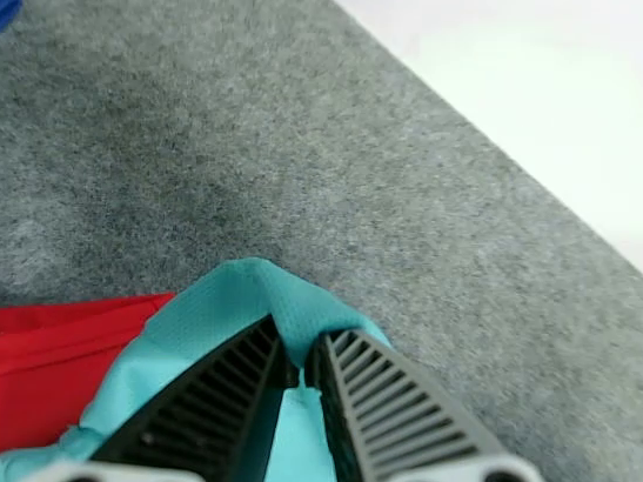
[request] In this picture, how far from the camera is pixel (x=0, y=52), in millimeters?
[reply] Somewhere near 217 mm.
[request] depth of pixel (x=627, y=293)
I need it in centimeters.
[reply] I'd estimate 29.8 cm.
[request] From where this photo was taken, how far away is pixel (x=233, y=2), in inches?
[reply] About 10.0 in.
